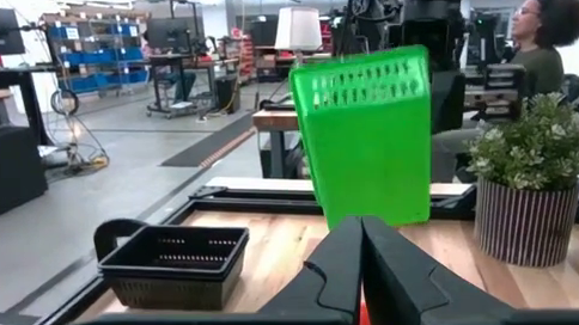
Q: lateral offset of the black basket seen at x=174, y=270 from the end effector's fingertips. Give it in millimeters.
The off-center distance of the black basket seen at x=174, y=270 from the gripper centerline is 189 mm left.
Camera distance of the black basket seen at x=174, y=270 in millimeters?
The distance between the lens and the black basket seen at x=174, y=270 is 444 mm.
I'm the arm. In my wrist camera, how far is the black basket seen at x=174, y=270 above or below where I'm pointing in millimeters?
On the wrist cam picture, the black basket seen at x=174, y=270 is away from where the fingers aim, vertically, by 208 mm down.
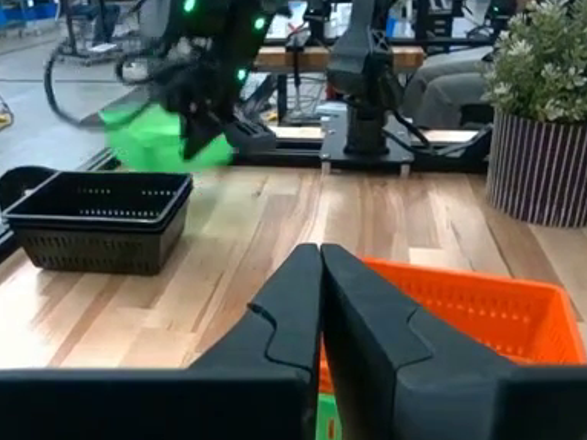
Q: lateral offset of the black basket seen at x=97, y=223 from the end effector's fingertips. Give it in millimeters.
The off-center distance of the black basket seen at x=97, y=223 from the gripper centerline is 175 mm left.
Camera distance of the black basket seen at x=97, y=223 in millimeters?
The distance between the lens and the black basket seen at x=97, y=223 is 446 mm.
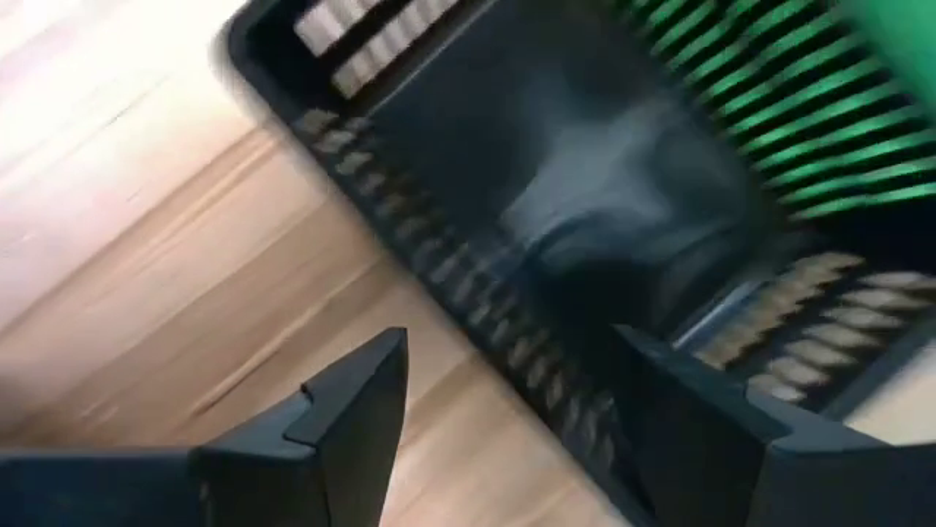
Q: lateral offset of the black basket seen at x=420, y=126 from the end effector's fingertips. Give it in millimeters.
The off-center distance of the black basket seen at x=420, y=126 from the gripper centerline is 28 mm left.
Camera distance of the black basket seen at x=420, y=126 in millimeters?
The distance between the lens and the black basket seen at x=420, y=126 is 165 mm.
